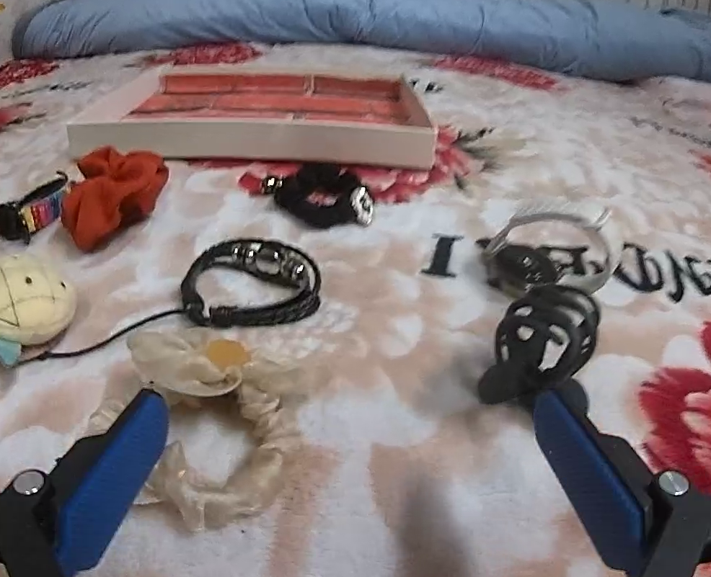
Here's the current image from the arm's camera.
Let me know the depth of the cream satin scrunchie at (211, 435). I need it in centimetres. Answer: Approximately 13.8 centimetres.
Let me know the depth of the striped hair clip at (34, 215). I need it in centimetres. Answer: Approximately 25.0 centimetres.
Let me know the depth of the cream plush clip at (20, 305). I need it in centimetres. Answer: Approximately 14.8 centimetres.
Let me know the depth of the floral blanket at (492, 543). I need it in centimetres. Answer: Approximately 11.6 centimetres.
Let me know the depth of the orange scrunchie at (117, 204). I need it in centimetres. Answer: Approximately 22.8 centimetres.
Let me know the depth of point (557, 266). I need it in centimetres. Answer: Approximately 24.7 centimetres.
